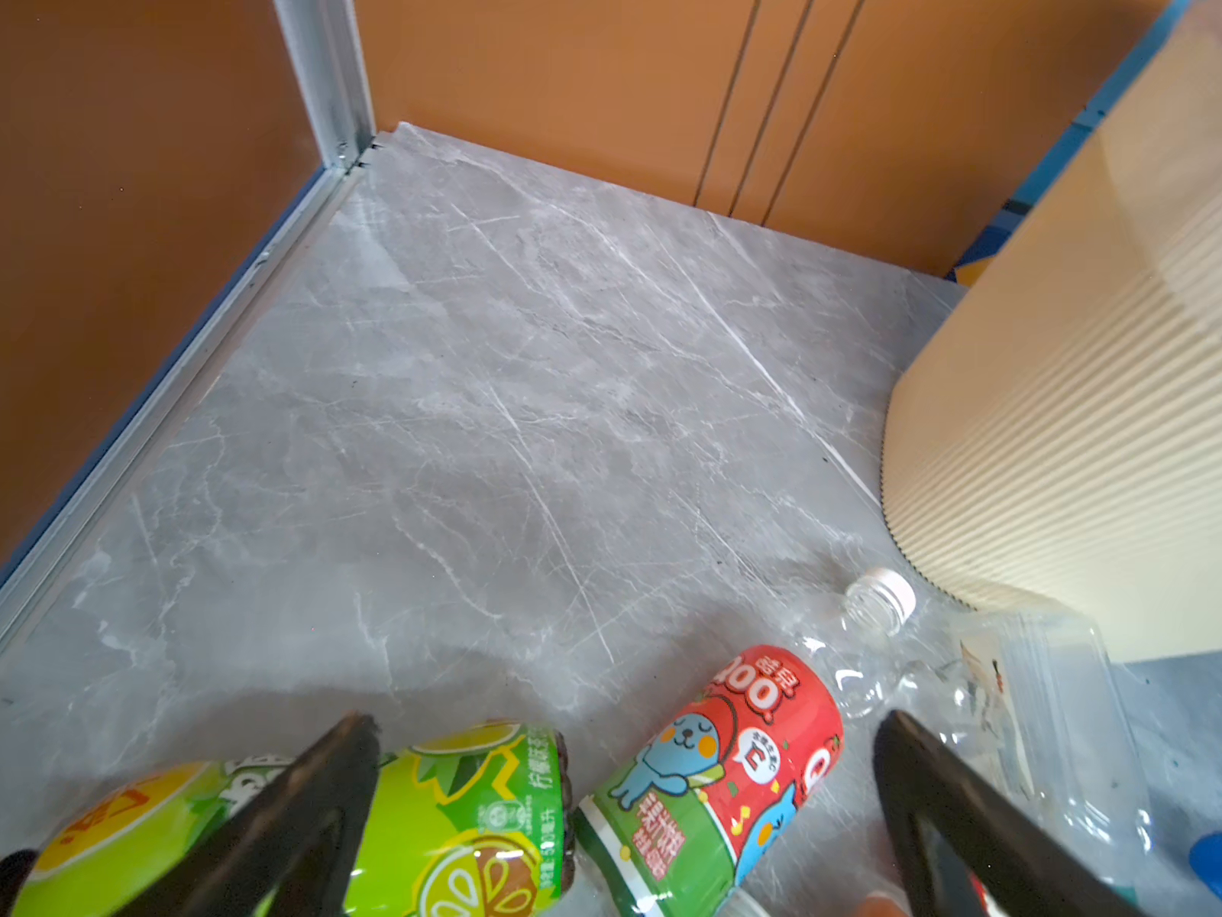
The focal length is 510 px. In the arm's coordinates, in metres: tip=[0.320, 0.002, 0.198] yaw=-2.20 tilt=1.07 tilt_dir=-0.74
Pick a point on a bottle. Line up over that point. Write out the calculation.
Bottle: at (465, 842)
Going straight down, the gripper lands at: (558, 785)
Offset right in the picture ≈ -0.032 m
Offset up in the picture ≈ -0.016 m
Picture right, in the arm's axes = (cos(yaw), sin(yaw)) = (cos(-2.20), sin(-2.20)) = (-0.589, -0.808)
Picture up, in the arm's axes = (-sin(yaw), cos(yaw)) = (0.808, -0.589)
Move = offset right * picture right + offset up * picture up = -0.032 * (-0.589, -0.808) + (-0.016) * (0.808, -0.589) = (0.006, 0.035) m
Target = tip + move = (0.320, 0.002) + (0.006, 0.035) = (0.326, 0.037) m
Distance to move = sqrt(0.006^2 + 0.035^2) = 0.036 m
Lined up before the move (within 0.02 m)? 0.036 >= 0.02, so no
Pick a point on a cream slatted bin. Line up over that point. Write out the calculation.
Cream slatted bin: at (1132, 463)
Going straight down, the gripper lands at: (558, 785)
Offset right in the picture ≈ 0.234 m
Offset up in the picture ≈ 0.107 m
Picture right, in the arm's axes = (cos(yaw), sin(yaw)) = (cos(-2.20), sin(-2.20)) = (-0.589, -0.808)
Picture up, in the arm's axes = (-sin(yaw), cos(yaw)) = (0.808, -0.589)
Move = offset right * picture right + offset up * picture up = 0.234 * (-0.589, -0.808) + 0.107 * (0.808, -0.589) = (-0.051, -0.252) m
Target = tip + move = (0.320, 0.002) + (-0.051, -0.252) = (0.269, -0.250) m
Distance to move = sqrt((-0.051)^2 + (-0.252)^2) = 0.257 m
Lined up before the move (within 0.02 m)? 0.257 >= 0.02, so no
